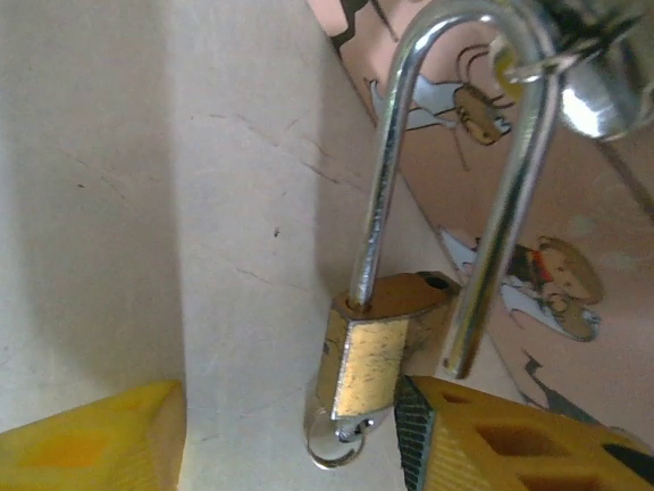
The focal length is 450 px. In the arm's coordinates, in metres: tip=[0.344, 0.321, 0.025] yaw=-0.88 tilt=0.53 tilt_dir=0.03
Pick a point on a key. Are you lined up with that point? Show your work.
Key: pixel (334, 443)
Where the gripper would land: (278, 387)
Gap right in the picture ~ 0.014 m
Gap up in the picture ~ -0.016 m
Picture right, in the arm's axes = (cos(yaw), sin(yaw)) = (cos(-0.88), sin(-0.88)) = (0.637, -0.771)
Picture up, in the arm's axes = (-sin(yaw), cos(yaw)) = (0.771, 0.637)
Move = gap right * picture right + gap up * picture up = 0.014 * (0.637, -0.771) + (-0.016) * (0.771, 0.637) = (-0.003, -0.021) m
New position = tip + move = (0.344, 0.321) + (-0.003, -0.021) = (0.341, 0.300) m
Distance to move = sqrt((-0.003)**2 + (-0.021)**2) = 0.021 m
Lined up (within 0.02 m)? 0.021 >= 0.02, so no
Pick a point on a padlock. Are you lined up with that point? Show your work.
Padlock: pixel (369, 358)
Where the gripper would land: (278, 387)
Gap right in the picture ~ 0.012 m
Gap up in the picture ~ 0.011 m
Picture right, in the arm's axes = (cos(yaw), sin(yaw)) = (cos(-0.88), sin(-0.88)) = (0.637, -0.771)
Picture up, in the arm's axes = (-sin(yaw), cos(yaw)) = (0.771, 0.637)
Move = gap right * picture right + gap up * picture up = 0.012 * (0.637, -0.771) + 0.011 * (0.771, 0.637) = (0.016, -0.002) m
New position = tip + move = (0.344, 0.321) + (0.016, -0.002) = (0.360, 0.319) m
Distance to move = sqrt(0.016**2 + (-0.002)**2) = 0.016 m
Lined up (within 0.02 m)? 0.016 < 0.02, so yes
